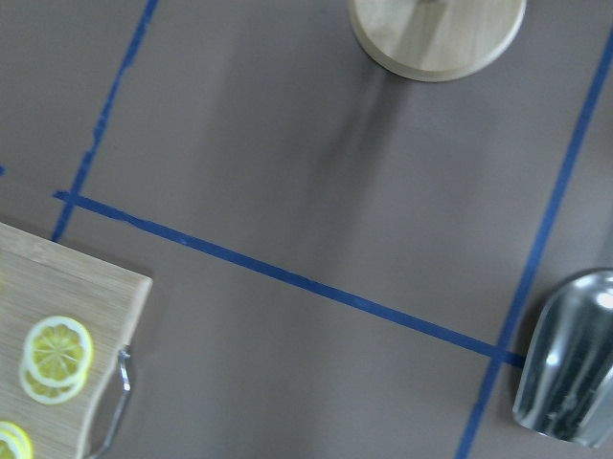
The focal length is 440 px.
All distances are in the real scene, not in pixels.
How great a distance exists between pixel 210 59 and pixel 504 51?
0.26 m

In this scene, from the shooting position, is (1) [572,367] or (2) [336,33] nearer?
(1) [572,367]

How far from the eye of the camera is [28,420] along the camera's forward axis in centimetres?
37.7

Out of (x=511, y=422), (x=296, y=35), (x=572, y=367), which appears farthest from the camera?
(x=296, y=35)

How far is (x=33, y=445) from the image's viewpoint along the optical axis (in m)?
0.38

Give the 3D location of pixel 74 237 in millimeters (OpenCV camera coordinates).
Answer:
(-212, 9, 402)

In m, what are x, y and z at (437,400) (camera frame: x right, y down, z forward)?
(0.109, 0.145, 0.373)

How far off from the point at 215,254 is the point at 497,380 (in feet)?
0.86

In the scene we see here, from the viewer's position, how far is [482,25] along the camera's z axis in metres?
0.38

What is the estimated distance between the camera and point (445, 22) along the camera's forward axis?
15.03 inches

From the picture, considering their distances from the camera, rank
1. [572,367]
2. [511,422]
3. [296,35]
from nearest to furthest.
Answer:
[572,367]
[511,422]
[296,35]

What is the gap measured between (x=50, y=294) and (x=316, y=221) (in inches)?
9.43

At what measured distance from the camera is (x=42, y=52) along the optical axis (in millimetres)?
416

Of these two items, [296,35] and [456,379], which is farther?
[296,35]

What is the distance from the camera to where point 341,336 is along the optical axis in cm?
38.1

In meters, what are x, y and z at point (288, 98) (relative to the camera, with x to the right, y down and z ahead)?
(-0.017, -0.116, 0.397)

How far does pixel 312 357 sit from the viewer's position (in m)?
0.38

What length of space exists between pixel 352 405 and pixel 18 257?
0.32m

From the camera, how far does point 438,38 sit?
15.02 inches

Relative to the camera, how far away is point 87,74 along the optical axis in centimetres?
41.2

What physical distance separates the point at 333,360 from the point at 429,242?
131mm

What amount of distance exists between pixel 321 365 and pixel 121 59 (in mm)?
333
